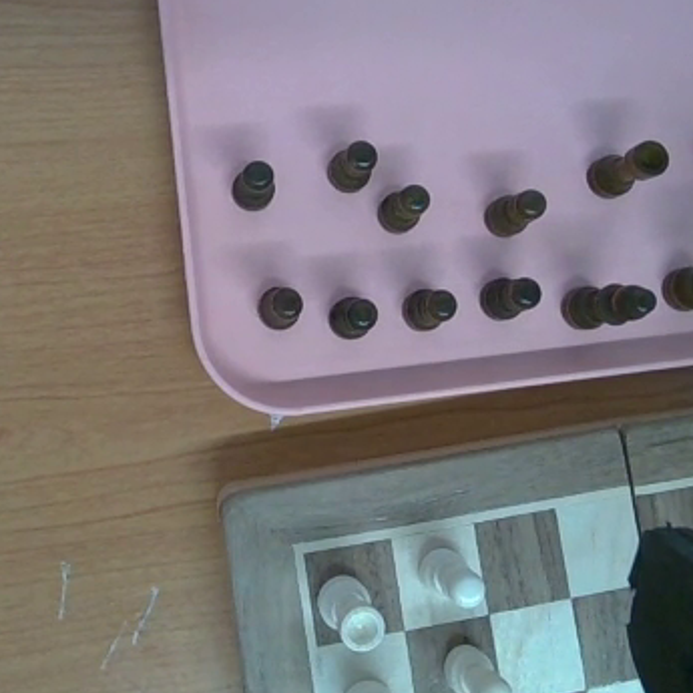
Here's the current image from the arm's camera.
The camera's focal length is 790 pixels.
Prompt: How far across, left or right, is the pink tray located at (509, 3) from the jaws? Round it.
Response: Right: 10 cm

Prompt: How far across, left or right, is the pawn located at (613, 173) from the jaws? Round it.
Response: Right: 13 cm

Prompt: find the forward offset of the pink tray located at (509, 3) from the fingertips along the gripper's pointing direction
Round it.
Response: 26 cm

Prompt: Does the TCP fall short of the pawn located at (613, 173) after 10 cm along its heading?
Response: Yes

